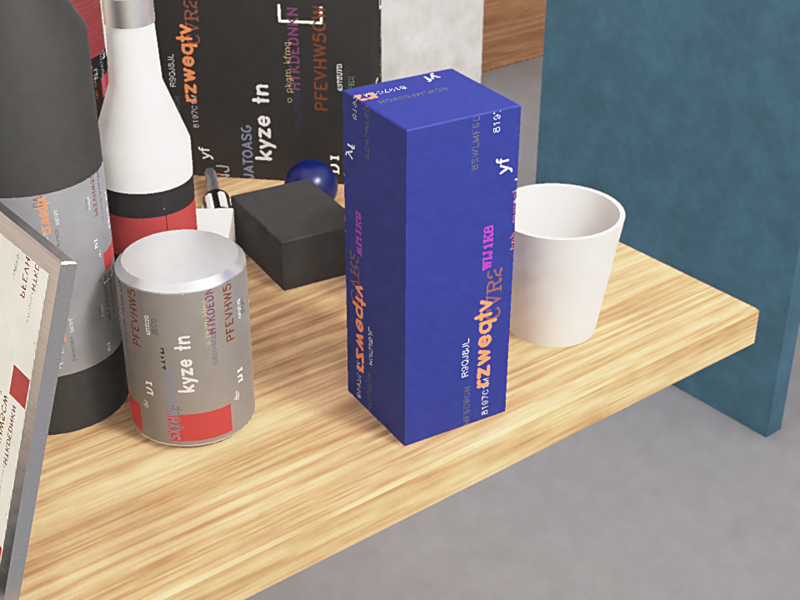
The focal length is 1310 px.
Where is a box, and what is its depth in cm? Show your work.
Position in the image: (429, 249)
Edges: (430, 73), (437, 434)
Size in the image = sqrt((437 - 430)^2 + (434 - 73)^2) = 361 px
Physical size: about 21.1 cm
Distance from the camera = focal length * physical size / size in the image = 1310 * 21.1 / 361 = 76.6 cm
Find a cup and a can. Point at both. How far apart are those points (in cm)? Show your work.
Cup: pixel (562, 267), depth: about 82.7 cm
Can: pixel (186, 337), depth: about 72.6 cm
Gap in the image plane: about 22.5 cm
Depth gap = 82.7 - 72.6 = 10.1 cm
Total distance = sqrt(gap in the image plane^2 + depth gap^2) = sqrt(22.5^2 + 10.1^2) = 24.7 cm
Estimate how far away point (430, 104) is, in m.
0.70
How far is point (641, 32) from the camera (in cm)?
216.2
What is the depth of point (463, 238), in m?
0.72
